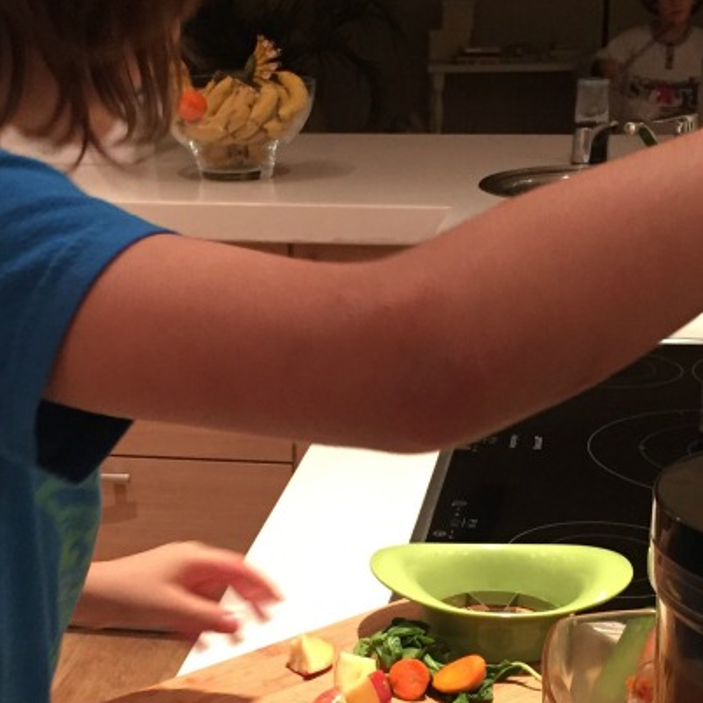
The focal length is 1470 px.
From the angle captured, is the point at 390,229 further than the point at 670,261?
Yes

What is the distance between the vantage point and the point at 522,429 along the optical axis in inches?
59.8

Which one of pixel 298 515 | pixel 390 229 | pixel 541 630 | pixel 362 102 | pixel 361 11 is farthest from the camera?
pixel 362 102

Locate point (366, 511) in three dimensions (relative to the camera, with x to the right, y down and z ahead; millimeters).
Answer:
(13, 142, 1301)

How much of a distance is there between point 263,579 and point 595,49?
21.2 feet

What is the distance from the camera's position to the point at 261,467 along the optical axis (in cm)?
270

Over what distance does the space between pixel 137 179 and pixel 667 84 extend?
230 centimetres

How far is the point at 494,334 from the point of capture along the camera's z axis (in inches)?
18.7

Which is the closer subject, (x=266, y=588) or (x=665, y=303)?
(x=665, y=303)

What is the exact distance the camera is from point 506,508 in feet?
4.24

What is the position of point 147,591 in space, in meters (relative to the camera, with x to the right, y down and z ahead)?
(-0.14, 0.16, 0.97)

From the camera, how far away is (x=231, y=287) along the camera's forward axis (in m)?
0.48

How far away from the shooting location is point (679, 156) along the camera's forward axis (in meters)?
0.48

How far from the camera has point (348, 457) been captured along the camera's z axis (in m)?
1.45

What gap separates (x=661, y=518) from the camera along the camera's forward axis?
1.79 feet

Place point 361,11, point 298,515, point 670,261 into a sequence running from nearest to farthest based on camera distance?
point 670,261, point 298,515, point 361,11

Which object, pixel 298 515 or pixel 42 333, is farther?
pixel 298 515

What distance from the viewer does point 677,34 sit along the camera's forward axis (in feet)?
15.8

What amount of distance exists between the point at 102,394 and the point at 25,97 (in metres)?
0.23

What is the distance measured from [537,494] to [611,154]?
197cm

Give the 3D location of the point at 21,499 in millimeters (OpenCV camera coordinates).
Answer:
(-151, 68, 665)

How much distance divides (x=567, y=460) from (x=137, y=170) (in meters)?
1.79

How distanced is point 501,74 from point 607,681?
21.5 ft
